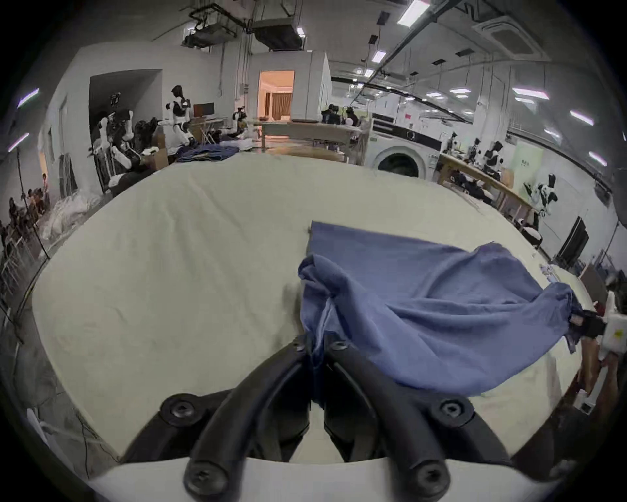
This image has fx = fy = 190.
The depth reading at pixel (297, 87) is 4.173 meters.
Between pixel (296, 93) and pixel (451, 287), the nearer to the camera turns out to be pixel (451, 287).
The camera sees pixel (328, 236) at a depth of 0.324 meters.
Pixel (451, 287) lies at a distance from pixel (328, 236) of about 0.221 meters.
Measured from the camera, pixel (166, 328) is 0.167 meters away.
